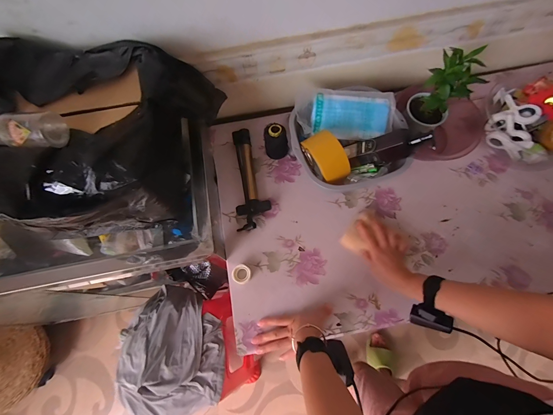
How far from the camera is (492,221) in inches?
24.98

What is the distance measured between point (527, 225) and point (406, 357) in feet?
2.58

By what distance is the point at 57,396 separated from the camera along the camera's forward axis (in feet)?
3.85

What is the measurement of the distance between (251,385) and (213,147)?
1.06 m

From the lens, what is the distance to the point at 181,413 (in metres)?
0.77

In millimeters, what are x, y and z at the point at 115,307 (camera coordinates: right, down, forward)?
(-744, 462, 1225)

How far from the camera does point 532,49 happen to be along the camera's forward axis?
2.406 ft

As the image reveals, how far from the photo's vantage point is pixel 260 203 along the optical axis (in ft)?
2.14

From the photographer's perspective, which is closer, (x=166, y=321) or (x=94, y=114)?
(x=94, y=114)

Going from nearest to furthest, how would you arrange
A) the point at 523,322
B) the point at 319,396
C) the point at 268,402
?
1. the point at 319,396
2. the point at 523,322
3. the point at 268,402

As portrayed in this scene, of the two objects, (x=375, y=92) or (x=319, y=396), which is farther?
(x=375, y=92)

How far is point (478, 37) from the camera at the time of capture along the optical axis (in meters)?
0.65

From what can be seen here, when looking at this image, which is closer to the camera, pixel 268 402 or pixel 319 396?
pixel 319 396

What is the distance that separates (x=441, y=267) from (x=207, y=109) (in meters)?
0.65

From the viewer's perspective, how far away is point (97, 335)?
4.121ft

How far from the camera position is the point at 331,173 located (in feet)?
1.91

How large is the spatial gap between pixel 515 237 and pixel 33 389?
5.926 ft

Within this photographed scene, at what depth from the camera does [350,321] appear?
57.8cm

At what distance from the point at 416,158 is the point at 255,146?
429mm

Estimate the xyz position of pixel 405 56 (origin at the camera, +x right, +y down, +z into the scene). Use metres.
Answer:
(0.316, -0.371, 0.652)

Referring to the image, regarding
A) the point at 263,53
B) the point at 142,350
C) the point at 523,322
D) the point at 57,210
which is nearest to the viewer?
the point at 523,322

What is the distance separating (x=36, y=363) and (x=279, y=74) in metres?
1.48

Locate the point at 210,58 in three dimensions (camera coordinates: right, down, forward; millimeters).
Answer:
(-144, -324, 577)
